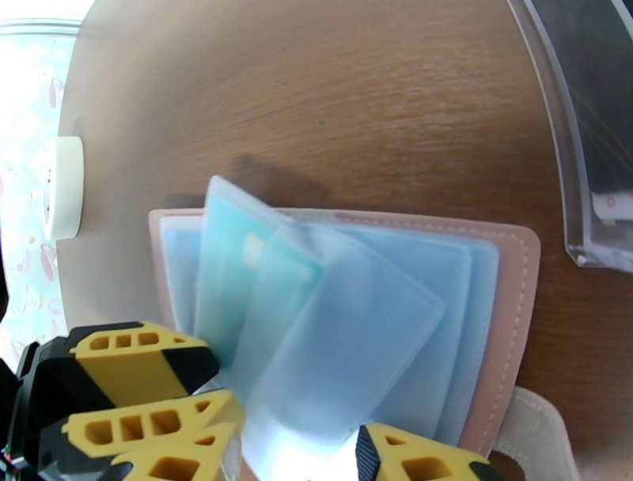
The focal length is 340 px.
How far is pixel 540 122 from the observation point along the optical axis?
0.06 metres

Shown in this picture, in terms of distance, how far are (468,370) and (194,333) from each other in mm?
124

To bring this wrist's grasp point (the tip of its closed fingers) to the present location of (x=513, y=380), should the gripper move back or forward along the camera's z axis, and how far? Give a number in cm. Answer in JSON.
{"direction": "back", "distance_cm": 1.8}

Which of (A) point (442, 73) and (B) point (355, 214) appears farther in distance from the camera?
(B) point (355, 214)

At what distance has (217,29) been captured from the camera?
0.12 meters

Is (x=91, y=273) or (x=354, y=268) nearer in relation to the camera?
(x=354, y=268)

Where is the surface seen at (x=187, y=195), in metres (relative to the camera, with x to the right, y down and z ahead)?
(-0.058, -0.031, 0.147)

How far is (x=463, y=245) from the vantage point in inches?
3.00

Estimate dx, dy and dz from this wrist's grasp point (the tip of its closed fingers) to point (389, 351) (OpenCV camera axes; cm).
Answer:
(2.0, -2.3, 0.1)

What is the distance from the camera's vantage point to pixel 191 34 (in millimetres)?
137

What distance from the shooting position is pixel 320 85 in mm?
97

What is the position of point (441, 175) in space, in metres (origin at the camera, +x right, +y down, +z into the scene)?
(0.034, -0.022, 0.079)

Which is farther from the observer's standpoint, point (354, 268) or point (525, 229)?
point (354, 268)

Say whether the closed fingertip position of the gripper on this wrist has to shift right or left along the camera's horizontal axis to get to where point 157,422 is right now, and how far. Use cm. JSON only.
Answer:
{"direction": "left", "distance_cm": 4.5}

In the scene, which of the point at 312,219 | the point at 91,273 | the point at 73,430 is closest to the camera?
the point at 73,430

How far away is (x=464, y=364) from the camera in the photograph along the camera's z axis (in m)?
0.08

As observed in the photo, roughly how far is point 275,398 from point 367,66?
11.9cm

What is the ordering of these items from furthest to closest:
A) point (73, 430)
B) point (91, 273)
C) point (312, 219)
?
1. point (91, 273)
2. point (312, 219)
3. point (73, 430)

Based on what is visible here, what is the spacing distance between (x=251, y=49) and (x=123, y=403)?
6.10 inches

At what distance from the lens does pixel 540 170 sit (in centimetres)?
6.3

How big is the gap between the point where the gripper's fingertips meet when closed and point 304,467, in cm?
4.6

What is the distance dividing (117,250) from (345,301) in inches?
7.51

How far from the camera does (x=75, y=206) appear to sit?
0.26m

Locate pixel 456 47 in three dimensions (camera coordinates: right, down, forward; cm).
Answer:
(4.0, -5.9, 6.9)

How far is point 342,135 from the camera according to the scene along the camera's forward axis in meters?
0.10

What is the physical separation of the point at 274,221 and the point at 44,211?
0.35 m

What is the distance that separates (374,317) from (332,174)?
1.74 inches
